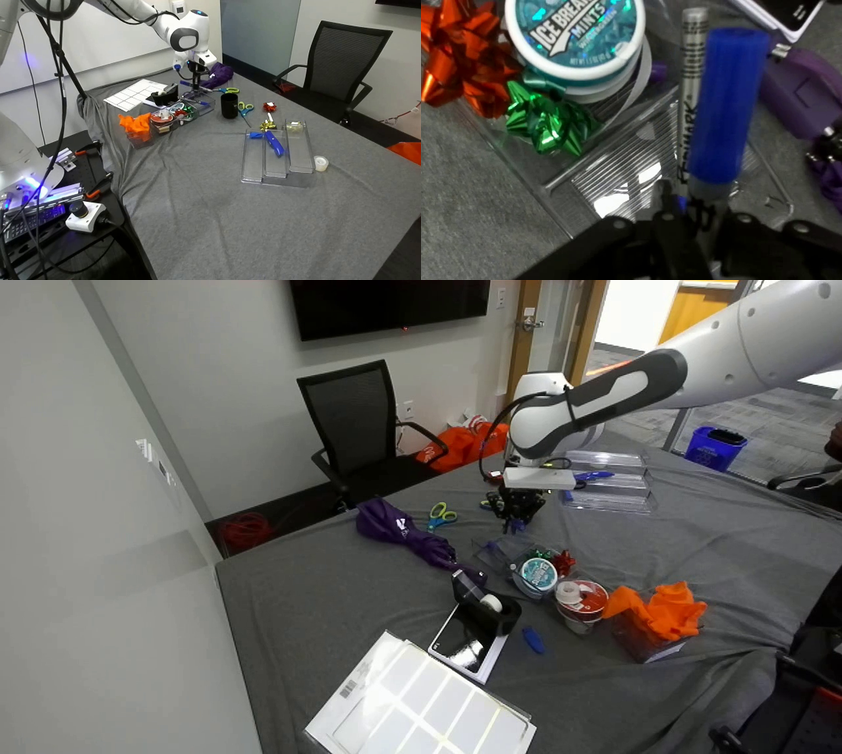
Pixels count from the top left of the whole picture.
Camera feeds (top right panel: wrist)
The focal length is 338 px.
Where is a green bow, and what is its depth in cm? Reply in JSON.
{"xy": [549, 119], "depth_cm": 20.0}
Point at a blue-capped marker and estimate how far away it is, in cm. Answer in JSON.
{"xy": [727, 106], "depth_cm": 11.3}
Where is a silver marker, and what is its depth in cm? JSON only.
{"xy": [691, 70], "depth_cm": 19.0}
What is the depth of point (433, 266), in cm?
26.7
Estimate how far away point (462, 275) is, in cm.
27.1
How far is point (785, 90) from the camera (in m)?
0.23
